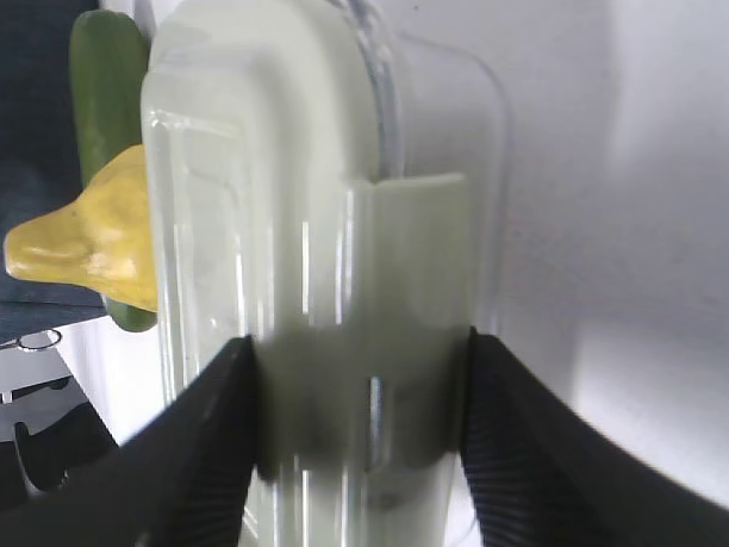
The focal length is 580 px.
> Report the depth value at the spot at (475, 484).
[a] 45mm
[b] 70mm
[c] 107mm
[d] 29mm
c
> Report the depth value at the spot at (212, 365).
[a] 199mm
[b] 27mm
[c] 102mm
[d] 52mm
c
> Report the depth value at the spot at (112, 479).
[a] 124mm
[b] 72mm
b
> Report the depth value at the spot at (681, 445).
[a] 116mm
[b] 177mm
a
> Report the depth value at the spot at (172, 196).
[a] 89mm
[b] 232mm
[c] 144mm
c
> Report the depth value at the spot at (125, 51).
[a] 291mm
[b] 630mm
a
